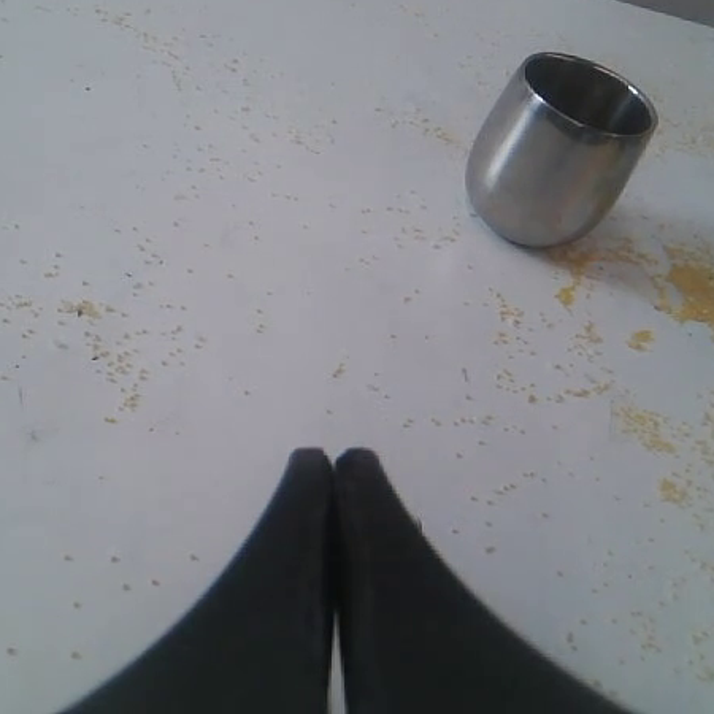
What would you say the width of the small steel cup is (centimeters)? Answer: 6.9 cm
